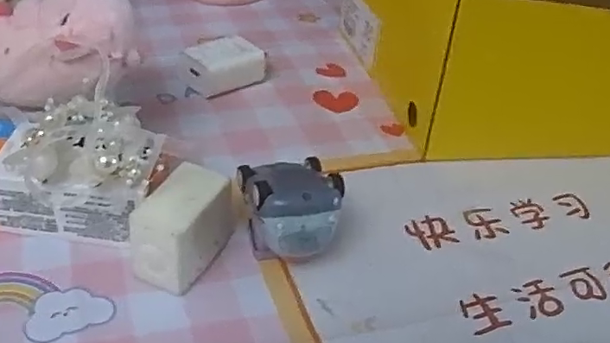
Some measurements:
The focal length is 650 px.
If the pink plush toy at (54, 45) slides left in the image, does the sideways gap between it and the small grey toy car at (291, 205) get smaller?
no
Put a dot at the midpoint of the small grey toy car at (291, 205) and the pink plush toy at (54, 45): is the pink plush toy at (54, 45) to the dot's right or left?
left
Turning the picture 90 degrees anticlockwise into portrait, which half would hold the cream block at (181, 226), the top or bottom?
bottom
